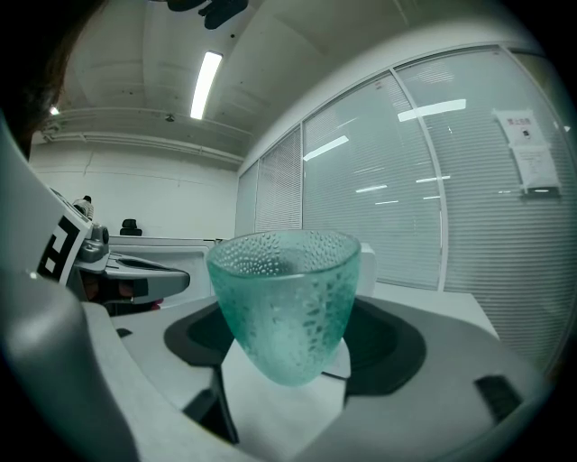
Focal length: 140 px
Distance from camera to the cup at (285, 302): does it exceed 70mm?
no
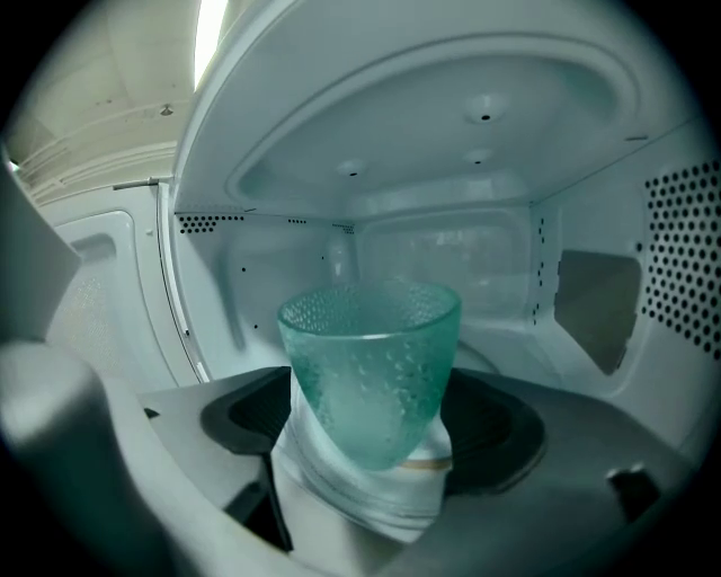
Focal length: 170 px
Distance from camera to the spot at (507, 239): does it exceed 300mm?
no
